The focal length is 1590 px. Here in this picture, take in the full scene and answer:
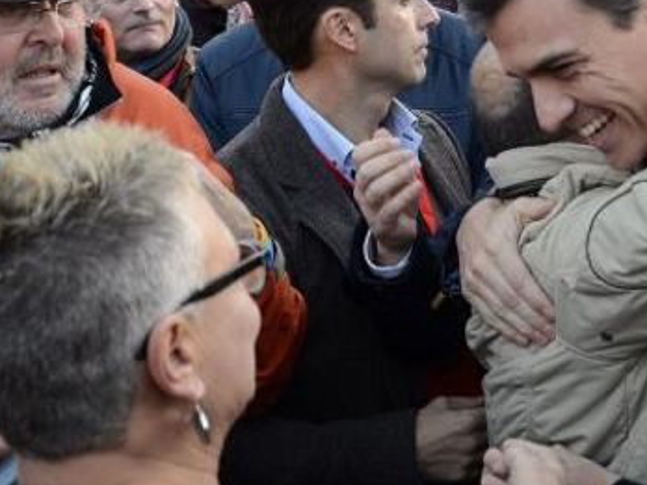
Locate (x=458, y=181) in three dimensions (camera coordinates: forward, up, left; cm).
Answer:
(358, 14, -30)

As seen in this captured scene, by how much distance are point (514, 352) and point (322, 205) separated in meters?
0.83

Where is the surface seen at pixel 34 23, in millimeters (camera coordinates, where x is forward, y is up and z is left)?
(3581, 480, 628)

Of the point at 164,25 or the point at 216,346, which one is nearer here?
the point at 216,346

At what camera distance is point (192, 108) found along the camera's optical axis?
523cm

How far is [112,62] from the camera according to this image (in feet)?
12.6

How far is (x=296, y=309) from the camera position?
297 cm

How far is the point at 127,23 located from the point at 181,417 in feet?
11.9

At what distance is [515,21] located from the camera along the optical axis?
8.13 ft

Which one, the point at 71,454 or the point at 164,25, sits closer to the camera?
the point at 71,454

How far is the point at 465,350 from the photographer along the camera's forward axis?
3.26m

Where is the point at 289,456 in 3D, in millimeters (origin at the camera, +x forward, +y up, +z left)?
(3027, -404, 64)

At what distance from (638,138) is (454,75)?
255 cm

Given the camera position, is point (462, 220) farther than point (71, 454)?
Yes

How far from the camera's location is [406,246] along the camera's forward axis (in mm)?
2966

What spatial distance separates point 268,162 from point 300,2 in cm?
46

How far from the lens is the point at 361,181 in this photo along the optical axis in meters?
2.86

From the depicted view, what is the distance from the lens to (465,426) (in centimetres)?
295

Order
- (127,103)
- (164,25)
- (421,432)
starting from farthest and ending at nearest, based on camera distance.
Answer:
(164,25)
(127,103)
(421,432)

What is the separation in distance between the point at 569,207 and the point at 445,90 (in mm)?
2635

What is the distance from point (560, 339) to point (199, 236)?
0.59 metres

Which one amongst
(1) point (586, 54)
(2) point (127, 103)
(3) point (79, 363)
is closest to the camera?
(3) point (79, 363)

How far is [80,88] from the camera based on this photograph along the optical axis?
12.1 feet
